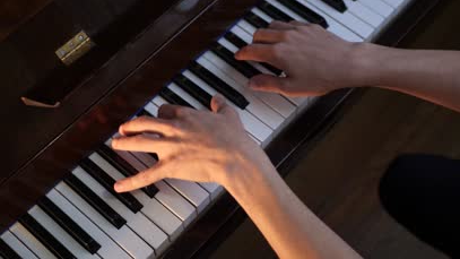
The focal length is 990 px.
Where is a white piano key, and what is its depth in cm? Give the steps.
Position in the image: (147, 203)
Edges: (93, 154), (176, 231)
Span in pixels = sqrt((176 - 93)^2 + (231 - 154)^2) = 113 px
Actual span ≈ 13.8 cm
Distance = focal length * actual span / span in pixels = 990 * 13.8 / 113 = 120.9 cm
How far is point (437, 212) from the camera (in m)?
1.223
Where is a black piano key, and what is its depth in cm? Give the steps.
Position in the image: (111, 186)
Edges: (81, 161), (140, 209)
Span in pixels = sqrt((140 - 81)^2 + (209 - 161)^2) = 76 px
Actual span ≈ 9.3 cm
Distance = focal length * actual span / span in pixels = 990 * 9.3 / 76 = 121.1 cm
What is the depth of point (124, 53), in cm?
116.5
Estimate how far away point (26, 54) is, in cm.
111.0
